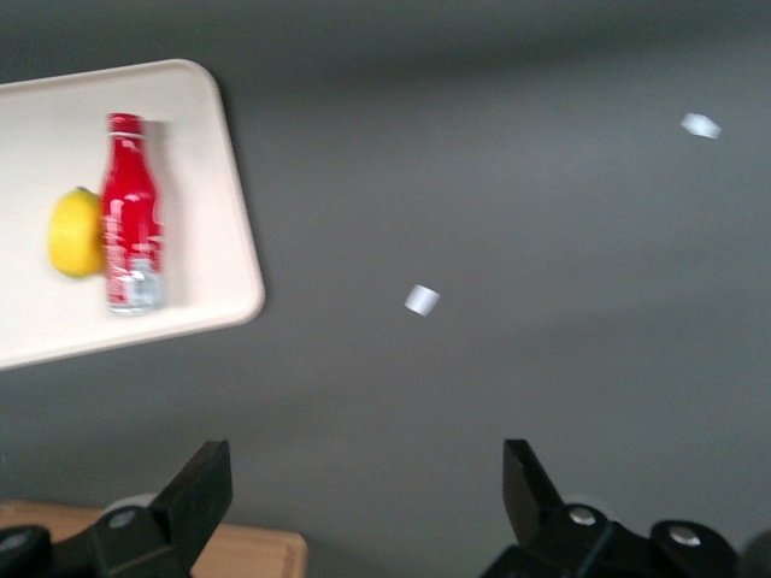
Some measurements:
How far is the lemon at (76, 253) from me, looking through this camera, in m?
about 0.427 metres
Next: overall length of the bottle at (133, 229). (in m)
about 0.193 metres
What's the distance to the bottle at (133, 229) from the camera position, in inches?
about 17.1 inches
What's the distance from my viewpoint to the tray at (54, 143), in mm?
about 458 millimetres
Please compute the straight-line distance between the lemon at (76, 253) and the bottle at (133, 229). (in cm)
about 5.5 centimetres
